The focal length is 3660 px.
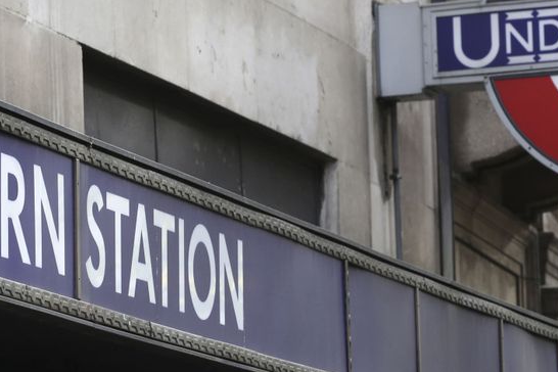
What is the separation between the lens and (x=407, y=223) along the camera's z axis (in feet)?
78.4

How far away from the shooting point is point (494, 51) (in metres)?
22.2

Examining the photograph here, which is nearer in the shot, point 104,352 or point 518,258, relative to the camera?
point 104,352

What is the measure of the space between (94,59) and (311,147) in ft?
12.0

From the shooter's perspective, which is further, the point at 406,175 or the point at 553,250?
the point at 553,250

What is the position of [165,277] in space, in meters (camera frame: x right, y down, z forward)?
(-0.45, 0.36, 14.50)

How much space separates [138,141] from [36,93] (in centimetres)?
201

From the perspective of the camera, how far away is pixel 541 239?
28962 mm

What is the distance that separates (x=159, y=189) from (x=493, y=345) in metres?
5.93

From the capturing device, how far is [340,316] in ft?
56.3

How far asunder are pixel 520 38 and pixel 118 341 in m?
8.53

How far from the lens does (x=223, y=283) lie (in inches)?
602

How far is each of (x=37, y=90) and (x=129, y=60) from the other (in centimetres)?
147

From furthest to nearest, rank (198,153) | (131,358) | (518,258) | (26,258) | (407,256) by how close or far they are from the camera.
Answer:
(518,258)
(407,256)
(198,153)
(131,358)
(26,258)

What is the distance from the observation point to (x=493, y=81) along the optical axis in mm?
22202

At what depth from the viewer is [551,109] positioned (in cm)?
2200

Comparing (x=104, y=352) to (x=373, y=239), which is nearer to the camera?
(x=104, y=352)

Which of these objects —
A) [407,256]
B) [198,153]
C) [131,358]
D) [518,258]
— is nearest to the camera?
[131,358]

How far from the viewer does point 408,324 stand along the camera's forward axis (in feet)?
60.5

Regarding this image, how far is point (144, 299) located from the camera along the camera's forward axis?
14.2 meters

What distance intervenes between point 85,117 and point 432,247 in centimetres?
672

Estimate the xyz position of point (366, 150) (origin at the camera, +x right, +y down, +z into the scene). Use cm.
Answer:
(55, -22, 2287)

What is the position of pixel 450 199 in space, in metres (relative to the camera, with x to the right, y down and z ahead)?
(1.17, 0.09, 24.93)
